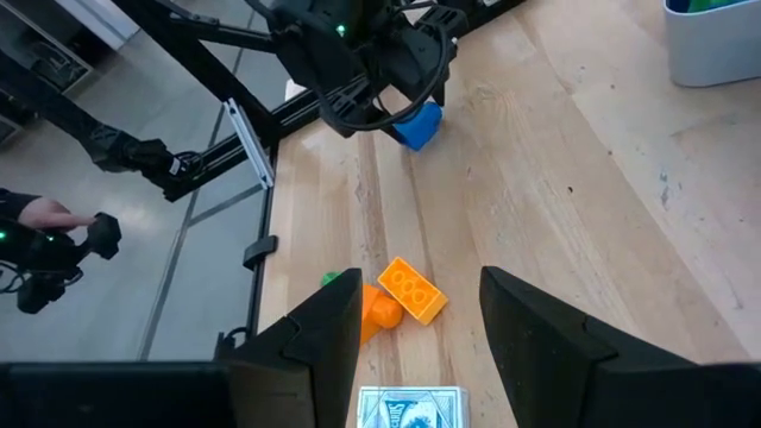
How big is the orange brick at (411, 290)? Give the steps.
Physical size ≈ 6.4 cm
Endpoints: (387, 269), (436, 312)
Size in pixels = sqrt((436 - 387)^2 + (312 - 269)^2) = 65 px
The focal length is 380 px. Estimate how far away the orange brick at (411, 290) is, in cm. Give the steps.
Distance = focal length * physical size / size in pixels = 380 * 6.4 / 65 = 37.4 cm
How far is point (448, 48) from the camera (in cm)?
34.2
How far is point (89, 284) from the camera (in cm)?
267.6
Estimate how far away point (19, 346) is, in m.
2.718
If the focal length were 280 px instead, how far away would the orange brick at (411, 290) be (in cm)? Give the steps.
Distance = focal length * physical size / size in pixels = 280 * 6.4 / 65 = 27.6 cm
